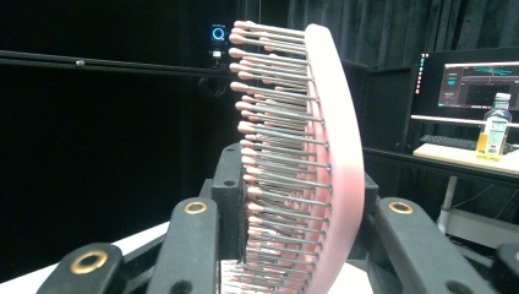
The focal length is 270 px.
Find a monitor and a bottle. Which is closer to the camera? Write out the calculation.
Monitor: at (462, 76), depth ≈ 127.0 cm
Bottle: at (492, 135), depth ≈ 98.3 cm
Comparison: 98.3 < 127.0
Answer: bottle
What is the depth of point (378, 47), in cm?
184.8
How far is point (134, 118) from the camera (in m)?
1.110
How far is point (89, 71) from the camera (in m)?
0.939
